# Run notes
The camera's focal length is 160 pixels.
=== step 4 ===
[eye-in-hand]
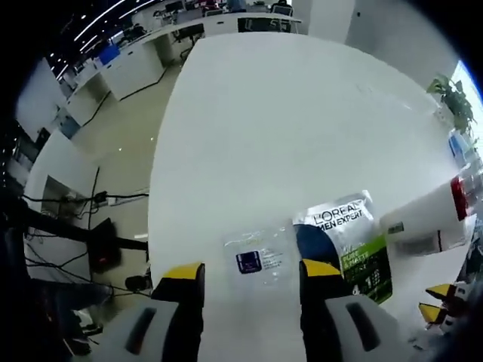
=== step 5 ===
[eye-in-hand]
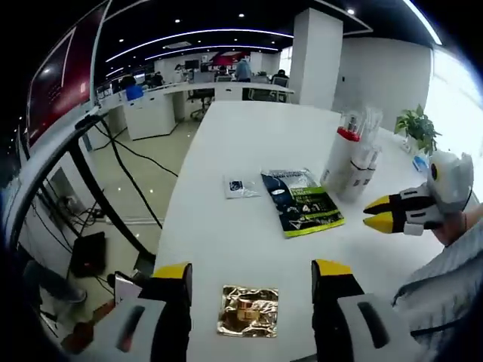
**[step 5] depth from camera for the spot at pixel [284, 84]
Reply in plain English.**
That's 2.752m.

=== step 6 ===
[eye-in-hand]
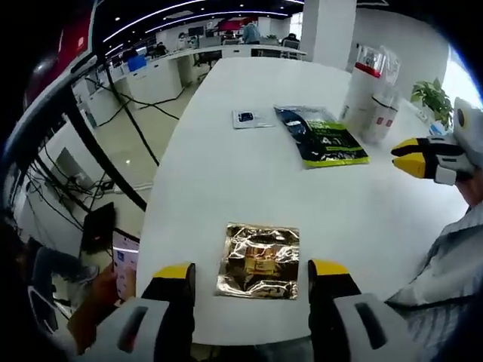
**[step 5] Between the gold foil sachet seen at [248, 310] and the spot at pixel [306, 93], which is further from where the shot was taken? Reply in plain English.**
The spot at pixel [306, 93] is further away.

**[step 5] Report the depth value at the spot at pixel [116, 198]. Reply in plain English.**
That's 1.187m.

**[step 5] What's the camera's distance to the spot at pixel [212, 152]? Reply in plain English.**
Looks like 0.370m.

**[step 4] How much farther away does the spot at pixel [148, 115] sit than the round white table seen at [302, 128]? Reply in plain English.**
About 1.099m further away.

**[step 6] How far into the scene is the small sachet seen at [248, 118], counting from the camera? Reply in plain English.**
About 0.228m from the camera.

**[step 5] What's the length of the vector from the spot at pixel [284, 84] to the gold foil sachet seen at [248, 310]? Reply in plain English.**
Just about 3.606m.

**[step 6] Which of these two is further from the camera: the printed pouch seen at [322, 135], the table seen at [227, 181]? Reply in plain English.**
I think the printed pouch.

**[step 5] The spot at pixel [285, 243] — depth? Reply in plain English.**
That's 0.202m.

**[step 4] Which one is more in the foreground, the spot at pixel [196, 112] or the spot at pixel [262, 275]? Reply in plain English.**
It's the spot at pixel [262, 275].

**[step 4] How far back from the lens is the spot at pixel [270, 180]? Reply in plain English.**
Roughly 0.174m.

